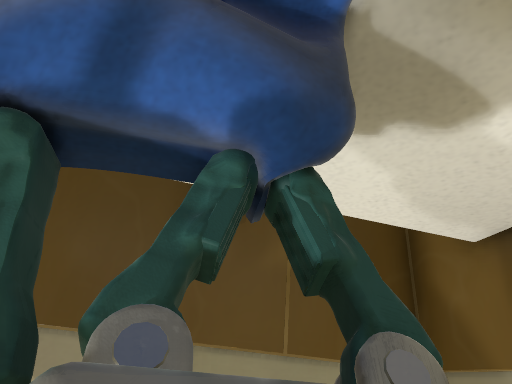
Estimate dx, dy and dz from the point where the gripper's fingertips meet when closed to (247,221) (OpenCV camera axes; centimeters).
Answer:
(-1.2, 4.1, 32.6)

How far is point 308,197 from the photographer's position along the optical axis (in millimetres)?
106

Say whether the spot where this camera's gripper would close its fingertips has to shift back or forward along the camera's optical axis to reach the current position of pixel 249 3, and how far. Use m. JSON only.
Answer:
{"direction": "forward", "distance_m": 0.025}

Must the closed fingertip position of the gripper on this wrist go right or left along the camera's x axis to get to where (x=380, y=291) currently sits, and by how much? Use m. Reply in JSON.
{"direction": "right", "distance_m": 0.028}

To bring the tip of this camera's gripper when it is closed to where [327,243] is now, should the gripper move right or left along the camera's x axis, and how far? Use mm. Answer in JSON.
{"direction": "right", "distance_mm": 17}

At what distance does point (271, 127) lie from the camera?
0.323ft

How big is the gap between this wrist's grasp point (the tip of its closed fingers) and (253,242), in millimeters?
323

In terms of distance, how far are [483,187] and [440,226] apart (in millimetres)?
80

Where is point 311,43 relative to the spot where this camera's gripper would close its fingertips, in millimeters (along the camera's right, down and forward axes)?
(18, -48, 2)

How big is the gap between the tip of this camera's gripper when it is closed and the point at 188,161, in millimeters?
25

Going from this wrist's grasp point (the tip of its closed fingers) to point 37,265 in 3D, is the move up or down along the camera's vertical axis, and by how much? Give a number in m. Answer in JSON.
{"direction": "down", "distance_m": 0.022}

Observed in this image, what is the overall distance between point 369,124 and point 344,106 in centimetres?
13.7

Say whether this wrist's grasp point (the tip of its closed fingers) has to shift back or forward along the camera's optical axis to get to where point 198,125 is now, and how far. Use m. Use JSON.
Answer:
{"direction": "back", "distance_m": 0.020}

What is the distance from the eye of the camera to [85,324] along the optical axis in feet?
0.213

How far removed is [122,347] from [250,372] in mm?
356

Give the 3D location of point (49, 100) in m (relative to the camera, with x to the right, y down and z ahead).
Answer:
(-0.055, -0.024, 0.096)

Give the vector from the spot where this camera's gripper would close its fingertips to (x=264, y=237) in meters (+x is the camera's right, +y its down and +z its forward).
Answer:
(0.009, 0.061, 0.323)

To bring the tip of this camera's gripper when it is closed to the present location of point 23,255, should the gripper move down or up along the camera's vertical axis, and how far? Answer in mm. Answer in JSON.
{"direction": "down", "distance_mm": 18}

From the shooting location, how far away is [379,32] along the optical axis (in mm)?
176

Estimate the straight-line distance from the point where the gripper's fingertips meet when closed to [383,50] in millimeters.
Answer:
112
